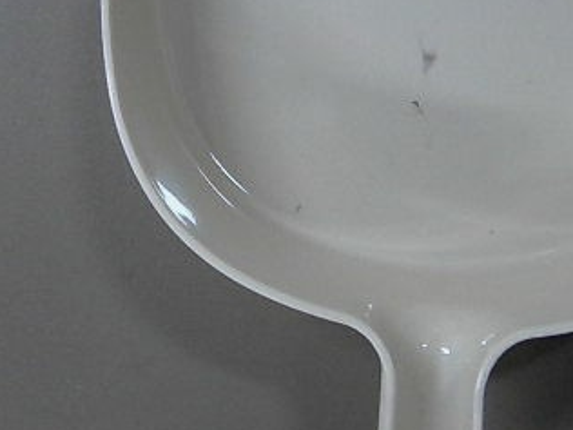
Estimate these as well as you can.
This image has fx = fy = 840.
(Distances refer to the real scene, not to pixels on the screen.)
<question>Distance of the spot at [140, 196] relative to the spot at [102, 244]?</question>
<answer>It's about 0.022 m.</answer>
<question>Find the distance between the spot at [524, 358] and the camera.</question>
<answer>It's roughly 0.303 m from the lens.</answer>
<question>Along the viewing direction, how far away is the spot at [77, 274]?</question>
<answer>Looks like 0.313 m.</answer>
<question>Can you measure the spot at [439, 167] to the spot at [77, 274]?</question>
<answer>Roughly 0.138 m.</answer>
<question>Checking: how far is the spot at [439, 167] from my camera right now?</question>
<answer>About 0.300 m.</answer>
